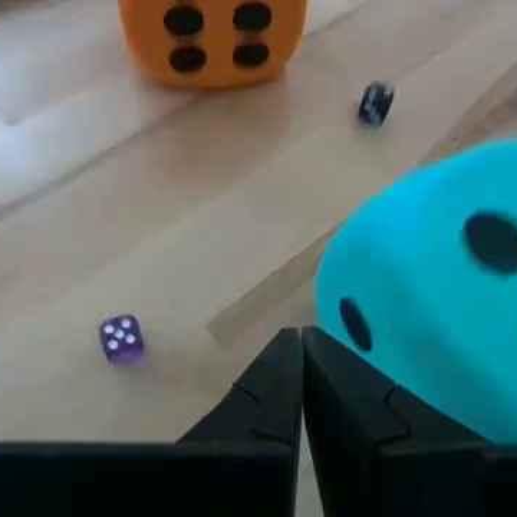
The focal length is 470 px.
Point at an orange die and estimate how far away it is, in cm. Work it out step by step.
Location: (206, 43)
Edges: (128, 44), (297, 44)
Size in pixels = 297 - 128 = 169 px
Physical size ≈ 7.7 cm
Depth = focal length · physical size / size in pixels = 470 · 7.7 / 169 = 21.4 cm
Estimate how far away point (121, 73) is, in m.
0.233
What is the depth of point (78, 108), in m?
0.221
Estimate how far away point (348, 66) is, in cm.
24.8
